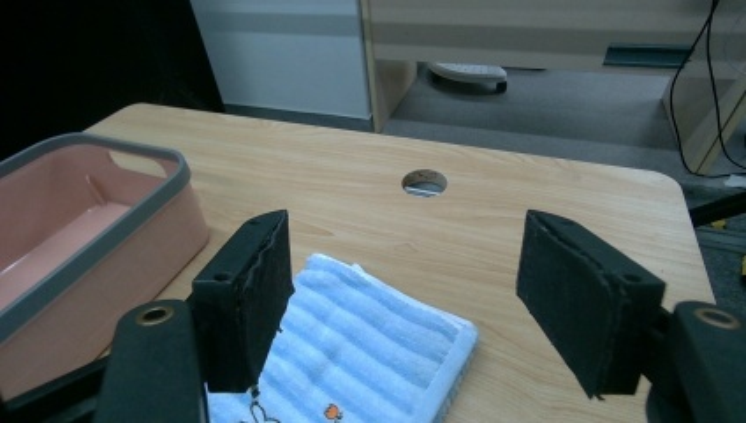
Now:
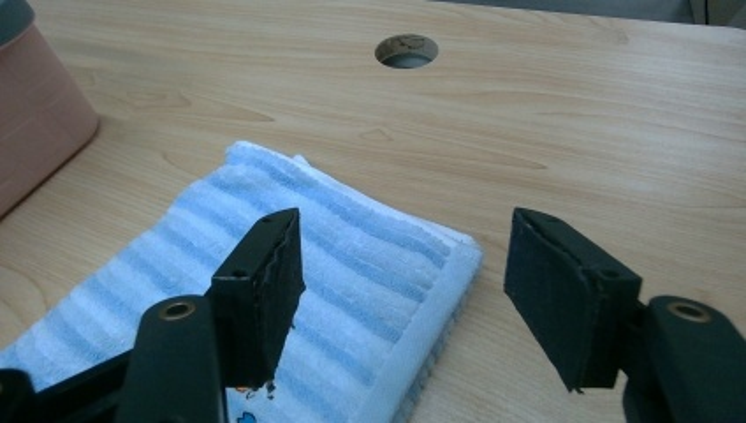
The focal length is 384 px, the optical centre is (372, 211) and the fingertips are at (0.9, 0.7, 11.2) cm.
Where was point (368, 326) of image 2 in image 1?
[408, 379]
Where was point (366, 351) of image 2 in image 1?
[408, 394]
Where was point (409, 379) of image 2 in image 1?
[434, 412]
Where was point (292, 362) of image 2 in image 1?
[362, 401]
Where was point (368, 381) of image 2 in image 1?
[410, 412]
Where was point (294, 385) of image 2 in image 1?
[364, 415]
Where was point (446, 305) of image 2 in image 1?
[456, 366]
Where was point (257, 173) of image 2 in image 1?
[331, 277]
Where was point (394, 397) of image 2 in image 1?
[427, 420]
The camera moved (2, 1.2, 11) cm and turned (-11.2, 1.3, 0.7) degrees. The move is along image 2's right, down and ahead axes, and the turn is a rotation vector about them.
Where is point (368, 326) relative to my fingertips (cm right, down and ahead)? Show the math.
Match in image 1: (408, 379)
Lens distortion: small
Without the rotation = (408, 379) rotated by (11.2, -1.3, -0.7) degrees = (399, 295)
Disparity in x = 399 - 368 = 31 px
Pixels from centre = 399 - 372 = 27 px
Depth = (focal length · move right - pixels from centre · move ahead) / disparity = (384 · 2 - 27 · 11) / 31 = (768 - 297) / 31 = 471 / 31 = 15.2 cm
Right of the camera = (x - centre x) · depth / focal length = (368 - 372) · 15.2 / 384 = -0.2 cm
Down from the camera = (y - centre y) · depth / focal length = (326 - 211) · 15.2 / 384 = 4.6 cm
From the fingertips = (right, down, depth) - fingertips = (-0.2, 4.6, 15.2) - (0.9, 0.7, 11.2) = (-1.1, 3.9, 4.0) cm
Between the fingers? no
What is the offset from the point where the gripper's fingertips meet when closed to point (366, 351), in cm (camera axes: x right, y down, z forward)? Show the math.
Match in image 1: (408, 394)
Lens distortion: small
Without the rotation = (408, 394) rotated by (11.2, -1.3, -0.7) degrees = (399, 308)
Disparity in y = 308 - 351 = -43 px
Pixels from centre = 308 - 211 = 97 px
Depth = (focal length · move down - pixels from centre · move ahead) / disparity = (384 · 1.2 - 97 · 11) / (-43) = (460.8 - 1067) / (-43) = -606.2 / (-43) = 14.1 cm
Right of the camera = (x - centre x) · depth / focal length = (366 - 372) · 14.1 / 384 = -0.2 cm
Down from the camera = (y - centre y) · depth / focal length = (351 - 211) · 14.1 / 384 = 5.1 cm
From the fingertips = (right, down, depth) - fingertips = (-0.2, 5.1, 14.1) - (0.9, 0.7, 11.2) = (-1.1, 4.4, 2.9) cm
Between the fingers? no
